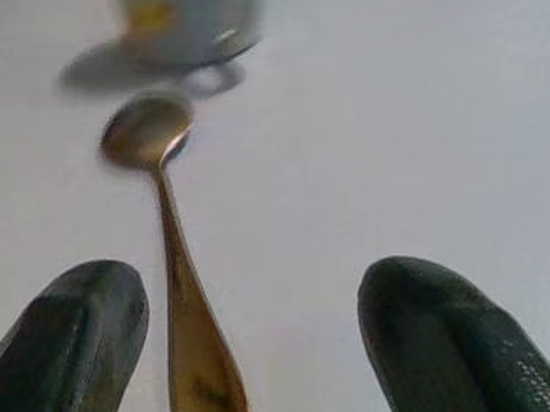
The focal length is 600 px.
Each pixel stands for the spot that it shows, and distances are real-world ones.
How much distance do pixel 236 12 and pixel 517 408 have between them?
0.850 ft

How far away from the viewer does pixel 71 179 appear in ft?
0.762

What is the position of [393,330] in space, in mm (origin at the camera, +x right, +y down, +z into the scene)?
(18, 19, 94)

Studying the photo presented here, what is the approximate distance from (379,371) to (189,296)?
0.082 meters

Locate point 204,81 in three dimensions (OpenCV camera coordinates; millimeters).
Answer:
(-34, -59, 284)

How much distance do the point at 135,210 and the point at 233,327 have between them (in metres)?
0.072

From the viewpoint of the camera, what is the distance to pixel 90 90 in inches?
11.55

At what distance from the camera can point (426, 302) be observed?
3.30 inches

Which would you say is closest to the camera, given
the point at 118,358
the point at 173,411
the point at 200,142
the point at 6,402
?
the point at 6,402

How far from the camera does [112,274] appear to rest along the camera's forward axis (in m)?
0.089

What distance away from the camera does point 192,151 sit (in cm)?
23.7

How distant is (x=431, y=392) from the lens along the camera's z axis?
0.260ft

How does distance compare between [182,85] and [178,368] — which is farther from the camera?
[182,85]

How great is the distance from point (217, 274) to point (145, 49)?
0.167 m

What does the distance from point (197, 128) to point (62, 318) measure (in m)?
0.186

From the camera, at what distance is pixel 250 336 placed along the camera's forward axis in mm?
157

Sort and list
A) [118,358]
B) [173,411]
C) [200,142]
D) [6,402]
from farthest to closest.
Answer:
1. [200,142]
2. [173,411]
3. [118,358]
4. [6,402]

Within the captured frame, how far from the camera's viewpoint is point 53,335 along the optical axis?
0.227 feet

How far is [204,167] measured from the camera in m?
0.226

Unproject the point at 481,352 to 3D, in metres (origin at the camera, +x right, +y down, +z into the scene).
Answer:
(0.024, 0.017, 0.071)

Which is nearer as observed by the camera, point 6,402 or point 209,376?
point 6,402

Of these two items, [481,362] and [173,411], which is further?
[173,411]

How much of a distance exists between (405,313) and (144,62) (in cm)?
25.3
